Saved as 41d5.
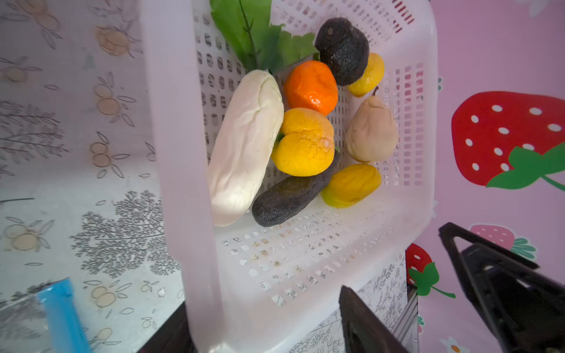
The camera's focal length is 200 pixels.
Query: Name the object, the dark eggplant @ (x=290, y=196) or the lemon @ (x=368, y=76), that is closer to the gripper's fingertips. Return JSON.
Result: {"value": "dark eggplant"}
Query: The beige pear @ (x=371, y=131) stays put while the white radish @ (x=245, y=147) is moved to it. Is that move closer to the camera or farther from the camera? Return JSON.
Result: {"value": "farther"}
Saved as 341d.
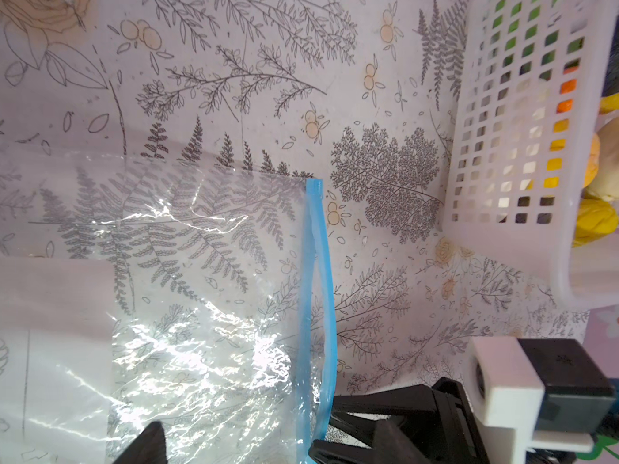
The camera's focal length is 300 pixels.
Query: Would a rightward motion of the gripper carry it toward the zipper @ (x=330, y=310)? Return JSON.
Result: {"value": true}
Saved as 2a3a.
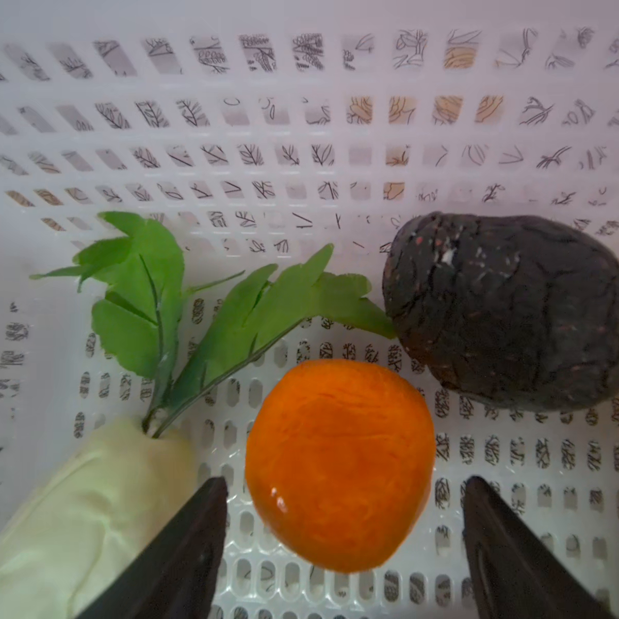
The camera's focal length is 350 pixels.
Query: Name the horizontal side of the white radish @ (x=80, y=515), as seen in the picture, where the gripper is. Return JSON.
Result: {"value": "right"}
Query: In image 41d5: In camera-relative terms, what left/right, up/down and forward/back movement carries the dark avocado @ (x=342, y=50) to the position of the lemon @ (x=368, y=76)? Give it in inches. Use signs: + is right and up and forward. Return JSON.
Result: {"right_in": 1.9, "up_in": -0.1, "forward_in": 1.8}
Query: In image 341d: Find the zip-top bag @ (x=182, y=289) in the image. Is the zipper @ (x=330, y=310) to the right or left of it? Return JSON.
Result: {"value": "right"}
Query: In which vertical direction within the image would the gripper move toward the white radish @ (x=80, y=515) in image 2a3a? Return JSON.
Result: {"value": "down"}
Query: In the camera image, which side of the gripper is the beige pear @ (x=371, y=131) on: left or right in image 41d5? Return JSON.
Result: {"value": "right"}
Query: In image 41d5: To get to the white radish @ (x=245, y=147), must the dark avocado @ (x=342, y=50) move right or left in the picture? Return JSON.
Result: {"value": "left"}
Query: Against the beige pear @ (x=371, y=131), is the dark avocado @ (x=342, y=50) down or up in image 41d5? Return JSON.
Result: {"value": "up"}
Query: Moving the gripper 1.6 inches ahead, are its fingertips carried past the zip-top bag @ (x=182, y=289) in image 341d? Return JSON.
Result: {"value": false}
